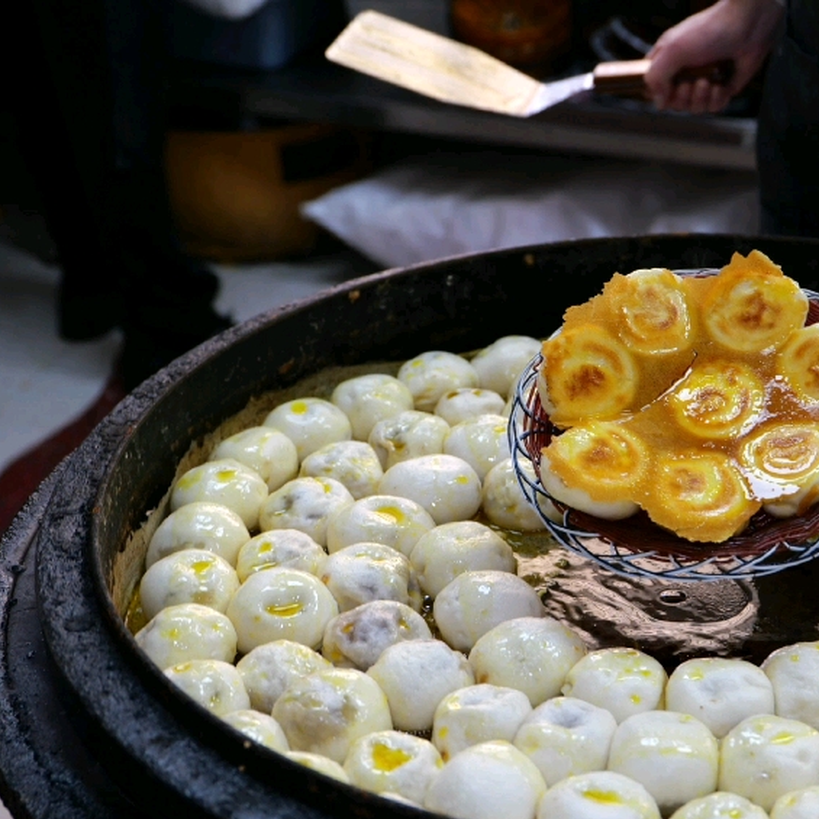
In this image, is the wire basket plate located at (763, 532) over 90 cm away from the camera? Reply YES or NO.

YES

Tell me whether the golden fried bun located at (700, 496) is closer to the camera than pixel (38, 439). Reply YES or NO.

YES

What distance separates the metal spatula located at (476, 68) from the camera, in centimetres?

154.5 cm

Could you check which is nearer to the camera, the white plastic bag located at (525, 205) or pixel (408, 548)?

pixel (408, 548)

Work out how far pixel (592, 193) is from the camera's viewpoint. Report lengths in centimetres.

223.6 cm

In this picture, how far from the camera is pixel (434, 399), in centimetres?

139.6 cm

